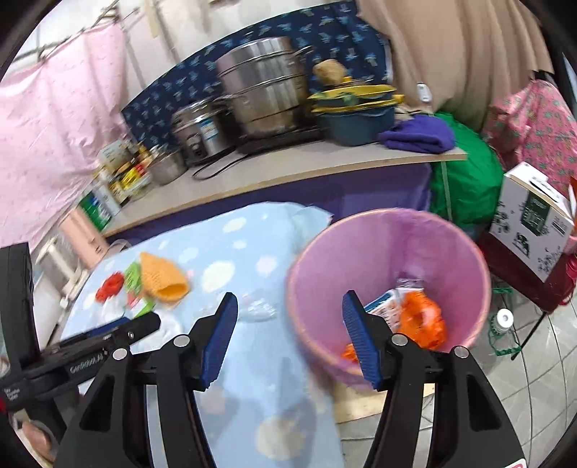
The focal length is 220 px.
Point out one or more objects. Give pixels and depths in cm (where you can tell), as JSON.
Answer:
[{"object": "green bag", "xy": [465, 187], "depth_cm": 48.5}, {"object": "counter", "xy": [288, 162], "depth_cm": 54.8}, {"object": "white box", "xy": [530, 223]}, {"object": "blue spotted cloth", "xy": [252, 360], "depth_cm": 22.9}, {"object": "green carton", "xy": [135, 279], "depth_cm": 35.5}, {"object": "red scrap", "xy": [109, 284], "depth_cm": 37.3}]

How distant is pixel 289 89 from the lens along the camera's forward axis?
1.803ft

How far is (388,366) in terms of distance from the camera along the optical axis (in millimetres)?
63

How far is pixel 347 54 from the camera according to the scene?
62.9 cm

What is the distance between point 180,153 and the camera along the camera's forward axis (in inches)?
31.99

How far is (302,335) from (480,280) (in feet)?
0.701

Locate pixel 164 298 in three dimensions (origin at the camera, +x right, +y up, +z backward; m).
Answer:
(-0.194, -0.088, -0.298)

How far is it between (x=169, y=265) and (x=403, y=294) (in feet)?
1.268

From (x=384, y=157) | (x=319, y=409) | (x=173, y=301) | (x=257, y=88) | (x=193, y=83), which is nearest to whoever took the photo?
(x=319, y=409)

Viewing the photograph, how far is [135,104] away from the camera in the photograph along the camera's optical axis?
861 millimetres

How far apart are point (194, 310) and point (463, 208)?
2.390 ft

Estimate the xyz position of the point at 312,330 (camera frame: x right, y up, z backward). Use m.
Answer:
(0.025, -0.098, -0.233)

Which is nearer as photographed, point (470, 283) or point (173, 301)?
point (470, 283)

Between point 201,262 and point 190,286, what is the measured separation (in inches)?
2.04

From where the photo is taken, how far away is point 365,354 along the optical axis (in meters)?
0.077

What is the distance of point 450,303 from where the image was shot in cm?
25.3

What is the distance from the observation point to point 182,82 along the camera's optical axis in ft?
2.605

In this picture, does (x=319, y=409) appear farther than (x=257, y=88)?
No
